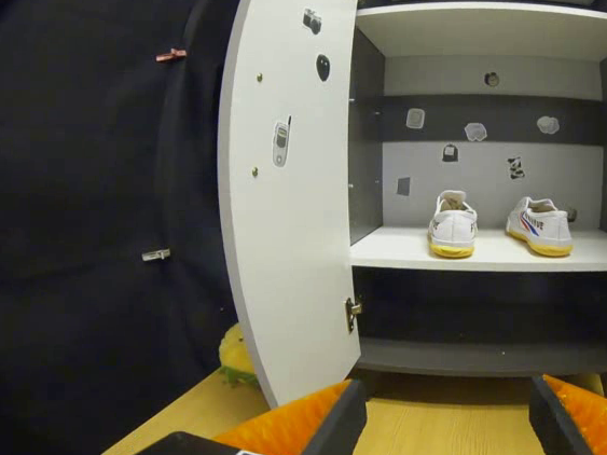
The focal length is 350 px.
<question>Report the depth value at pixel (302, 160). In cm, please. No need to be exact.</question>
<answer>39</answer>
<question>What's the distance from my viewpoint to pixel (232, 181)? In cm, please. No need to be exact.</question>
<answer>29</answer>
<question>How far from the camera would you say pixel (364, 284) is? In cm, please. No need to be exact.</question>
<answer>64</answer>
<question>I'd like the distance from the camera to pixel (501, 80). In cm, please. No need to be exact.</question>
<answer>59</answer>
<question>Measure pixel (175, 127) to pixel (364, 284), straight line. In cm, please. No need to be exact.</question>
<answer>84</answer>
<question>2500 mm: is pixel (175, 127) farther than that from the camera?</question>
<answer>No.</answer>
